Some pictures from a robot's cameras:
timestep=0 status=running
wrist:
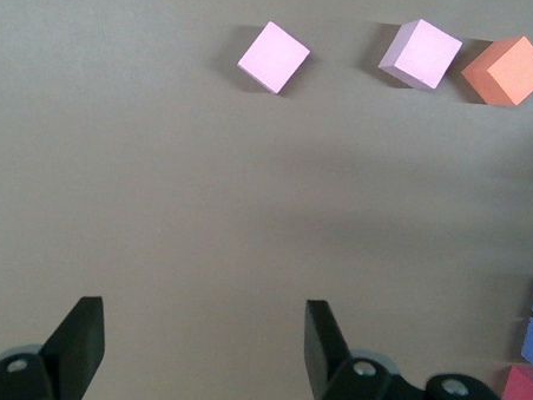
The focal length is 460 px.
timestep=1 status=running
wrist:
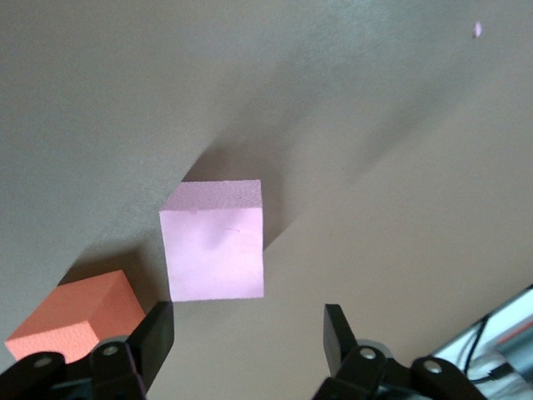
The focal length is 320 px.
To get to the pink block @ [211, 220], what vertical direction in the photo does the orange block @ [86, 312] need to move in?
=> up
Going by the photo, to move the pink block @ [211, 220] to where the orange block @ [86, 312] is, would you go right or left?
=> left
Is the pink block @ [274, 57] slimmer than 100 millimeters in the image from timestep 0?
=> yes
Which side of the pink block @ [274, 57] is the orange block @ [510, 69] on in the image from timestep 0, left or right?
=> right
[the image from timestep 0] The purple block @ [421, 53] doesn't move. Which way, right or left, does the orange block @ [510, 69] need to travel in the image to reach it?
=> left
